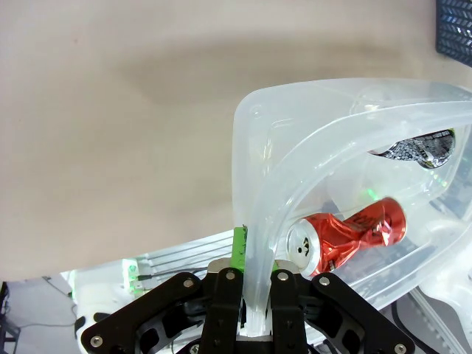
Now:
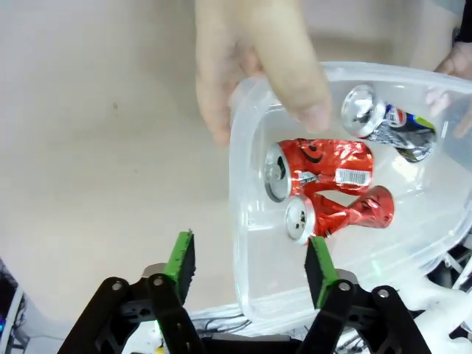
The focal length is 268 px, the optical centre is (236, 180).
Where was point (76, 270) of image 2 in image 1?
[14, 198]
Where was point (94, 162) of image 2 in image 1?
[28, 40]
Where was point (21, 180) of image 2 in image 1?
out of view
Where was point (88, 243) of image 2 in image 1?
[23, 155]
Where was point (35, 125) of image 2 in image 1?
out of view
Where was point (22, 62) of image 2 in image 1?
out of view
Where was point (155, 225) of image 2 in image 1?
[98, 116]
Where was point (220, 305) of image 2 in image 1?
[195, 239]
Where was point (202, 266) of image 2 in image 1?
[164, 178]
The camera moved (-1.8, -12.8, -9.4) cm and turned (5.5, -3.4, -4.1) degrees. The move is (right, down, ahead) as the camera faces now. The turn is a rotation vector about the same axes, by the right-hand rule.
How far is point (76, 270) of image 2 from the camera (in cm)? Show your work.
Same point in image 1: (14, 198)
Lens distortion: too large to triangulate
Estimated depth ≈ 40.0 cm
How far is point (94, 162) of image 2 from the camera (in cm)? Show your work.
Same point in image 1: (28, 40)
Lens distortion: too large to triangulate
Estimated depth ≈ 32.3 cm
